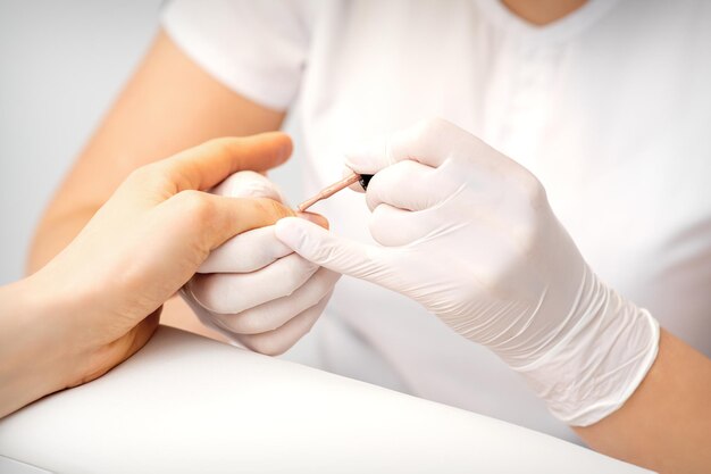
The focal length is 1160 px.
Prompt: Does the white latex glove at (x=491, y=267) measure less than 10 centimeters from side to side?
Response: yes

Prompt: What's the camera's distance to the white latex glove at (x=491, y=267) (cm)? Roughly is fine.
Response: 58 centimeters

